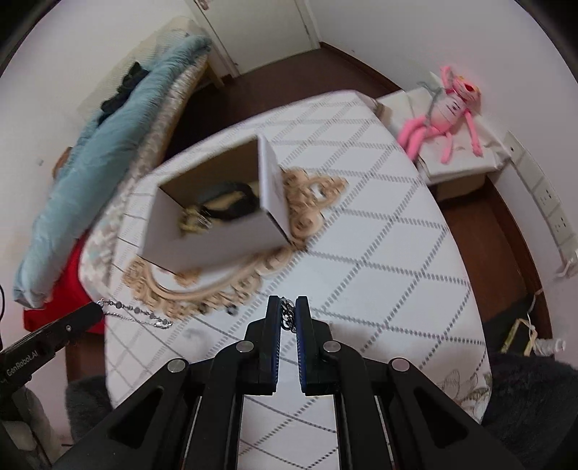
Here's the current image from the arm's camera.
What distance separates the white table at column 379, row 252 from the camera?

From the viewpoint of this photo, the white table at column 379, row 252 is 214 millimeters away.

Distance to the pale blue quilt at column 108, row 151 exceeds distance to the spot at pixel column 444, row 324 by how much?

The camera's distance to the pale blue quilt at column 108, row 151 is greater than its distance to the spot at pixel column 444, row 324 by 266 millimeters.

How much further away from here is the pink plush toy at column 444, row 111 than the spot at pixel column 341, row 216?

The pink plush toy at column 444, row 111 sits deeper in the scene than the spot at pixel column 341, row 216, by 225 millimeters.

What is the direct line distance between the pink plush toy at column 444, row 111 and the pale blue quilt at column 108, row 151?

A straight line from the pink plush toy at column 444, row 111 to the pale blue quilt at column 108, row 151 would be 1000 millimeters long.

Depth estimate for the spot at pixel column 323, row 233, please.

The depth of the spot at pixel column 323, row 233 is 243 millimeters.

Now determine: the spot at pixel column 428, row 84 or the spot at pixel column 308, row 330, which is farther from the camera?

Depth comparison of the spot at pixel column 428, row 84 and the spot at pixel column 308, row 330: the farther is the spot at pixel column 428, row 84.

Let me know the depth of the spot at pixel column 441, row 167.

The picture puts the spot at pixel column 441, row 167 at a depth of 474 millimeters.

